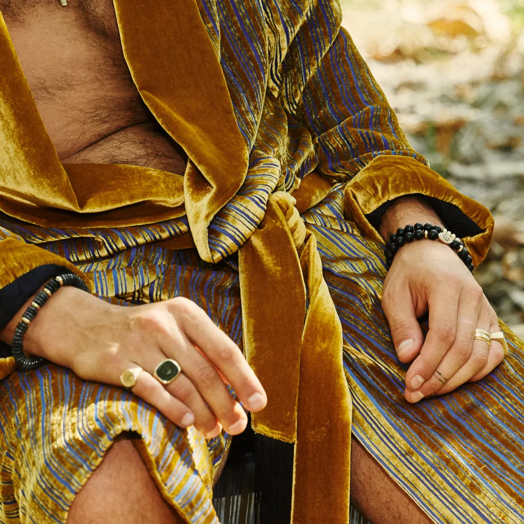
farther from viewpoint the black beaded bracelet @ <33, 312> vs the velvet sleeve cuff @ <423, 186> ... velvet sleeve cuff
